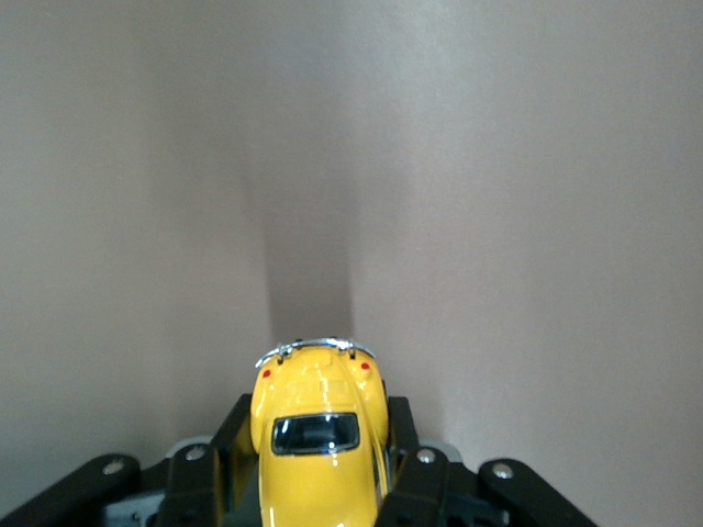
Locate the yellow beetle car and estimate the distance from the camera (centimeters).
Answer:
[319, 434], 12.7 centimeters

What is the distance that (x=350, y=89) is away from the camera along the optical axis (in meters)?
0.218

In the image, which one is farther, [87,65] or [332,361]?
[87,65]

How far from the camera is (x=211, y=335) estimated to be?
23.2cm

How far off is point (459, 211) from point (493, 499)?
0.149m

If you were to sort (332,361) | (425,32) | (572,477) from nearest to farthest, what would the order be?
(332,361) → (425,32) → (572,477)

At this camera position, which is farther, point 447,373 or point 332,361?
point 447,373

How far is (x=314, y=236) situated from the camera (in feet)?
0.740

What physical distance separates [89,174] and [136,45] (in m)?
0.072

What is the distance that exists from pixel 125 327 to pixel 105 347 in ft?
0.054

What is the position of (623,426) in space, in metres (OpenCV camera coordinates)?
(0.147, 0.088, 0.230)

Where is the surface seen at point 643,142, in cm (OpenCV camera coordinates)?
(14.8, -6.3, 21.6)

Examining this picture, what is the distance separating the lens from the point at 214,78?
0.719 ft

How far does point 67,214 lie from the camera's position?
0.228 m

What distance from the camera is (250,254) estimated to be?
227mm

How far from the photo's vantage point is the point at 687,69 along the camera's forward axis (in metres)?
0.212

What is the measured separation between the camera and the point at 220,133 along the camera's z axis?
0.728 feet

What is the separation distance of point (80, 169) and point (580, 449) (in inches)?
12.27
